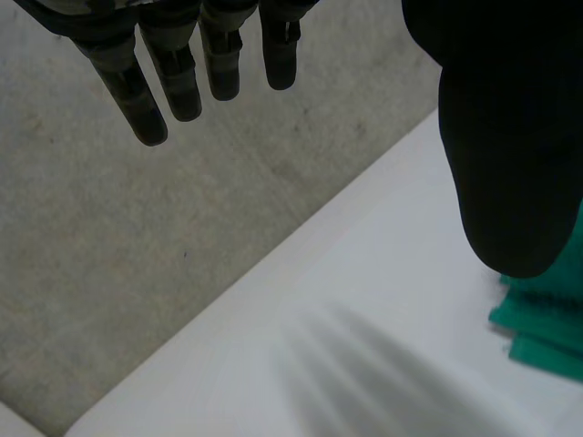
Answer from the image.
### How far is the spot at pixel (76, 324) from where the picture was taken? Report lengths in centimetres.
It's roughly 59.0 centimetres from the lens.

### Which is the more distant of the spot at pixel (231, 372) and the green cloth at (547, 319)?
The spot at pixel (231, 372) lies farther out.

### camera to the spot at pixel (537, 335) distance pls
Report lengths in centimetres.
20.3 centimetres.

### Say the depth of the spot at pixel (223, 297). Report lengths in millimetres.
645 millimetres.

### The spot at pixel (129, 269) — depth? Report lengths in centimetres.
Approximately 61.0 centimetres.

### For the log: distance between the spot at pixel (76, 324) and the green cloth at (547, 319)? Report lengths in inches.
My estimate is 25.5 inches.

